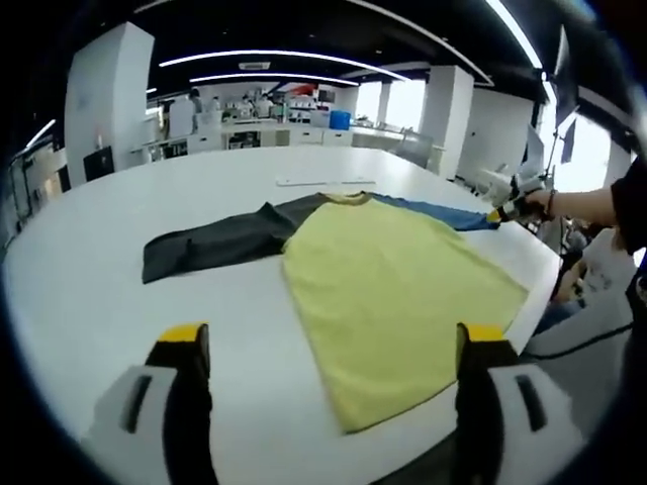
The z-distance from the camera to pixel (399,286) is 0.3 m.
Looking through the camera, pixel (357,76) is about 5.4 m away.
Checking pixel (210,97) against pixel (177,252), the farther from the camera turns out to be pixel (210,97).
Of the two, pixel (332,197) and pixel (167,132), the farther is pixel (167,132).
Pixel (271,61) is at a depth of 4.1 m.
